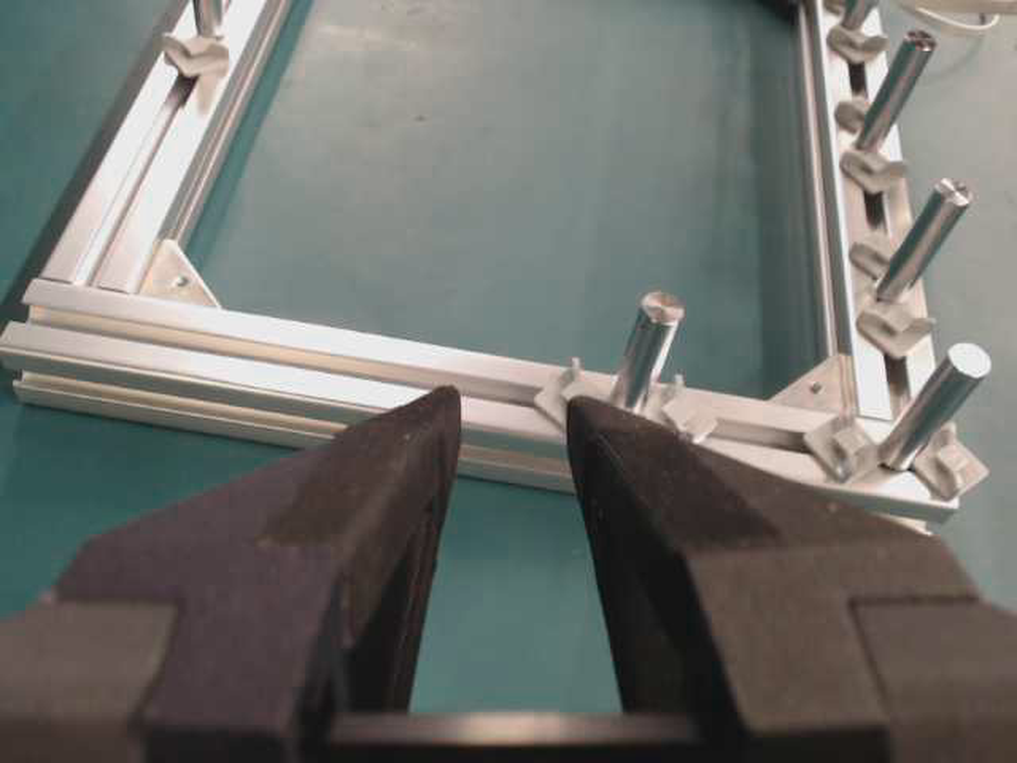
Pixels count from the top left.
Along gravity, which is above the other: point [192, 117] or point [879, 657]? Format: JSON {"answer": "point [879, 657]"}
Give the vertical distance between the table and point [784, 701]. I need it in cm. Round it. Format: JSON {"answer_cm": 24}
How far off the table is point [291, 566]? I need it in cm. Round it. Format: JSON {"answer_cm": 23}
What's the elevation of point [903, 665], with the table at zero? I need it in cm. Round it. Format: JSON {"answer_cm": 24}
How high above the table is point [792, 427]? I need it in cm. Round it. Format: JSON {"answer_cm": 3}
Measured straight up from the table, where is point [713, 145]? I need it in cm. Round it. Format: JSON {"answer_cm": 0}
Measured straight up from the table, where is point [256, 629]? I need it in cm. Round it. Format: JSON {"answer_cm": 23}
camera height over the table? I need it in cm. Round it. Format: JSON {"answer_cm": 29}
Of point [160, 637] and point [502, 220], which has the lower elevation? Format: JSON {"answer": "point [502, 220]"}
